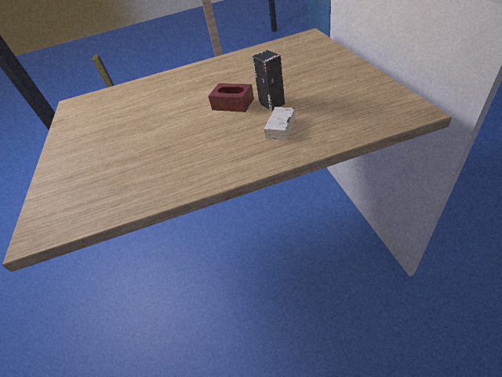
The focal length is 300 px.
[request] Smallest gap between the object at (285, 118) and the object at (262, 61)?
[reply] about 33 millimetres
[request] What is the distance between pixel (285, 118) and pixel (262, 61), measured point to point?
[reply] about 150 millimetres
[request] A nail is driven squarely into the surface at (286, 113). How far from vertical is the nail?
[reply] about 1 degree
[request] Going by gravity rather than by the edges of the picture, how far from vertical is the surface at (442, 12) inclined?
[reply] about 0 degrees
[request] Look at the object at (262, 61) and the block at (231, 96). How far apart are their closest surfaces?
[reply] about 26 millimetres
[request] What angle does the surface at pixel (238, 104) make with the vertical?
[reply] about 0 degrees
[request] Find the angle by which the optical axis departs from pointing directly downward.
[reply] about 45 degrees
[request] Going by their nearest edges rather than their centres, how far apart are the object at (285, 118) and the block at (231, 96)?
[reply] about 95 millimetres
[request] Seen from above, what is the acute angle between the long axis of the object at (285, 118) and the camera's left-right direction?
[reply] about 71 degrees
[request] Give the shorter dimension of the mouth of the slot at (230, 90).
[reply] about 36 millimetres
